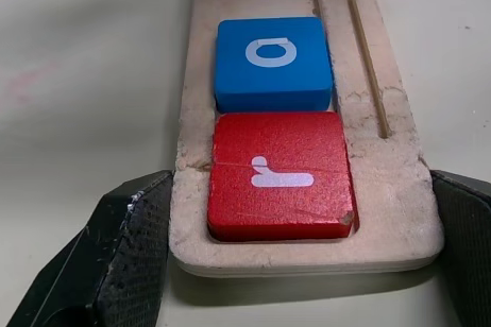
the blue block at x=273, y=65, width
(Unit: cm)
Around 3.0 cm across.

Let's figure out how wide the red block at x=280, y=173 is. (Unit: cm)
The red block at x=280, y=173: about 3.0 cm.

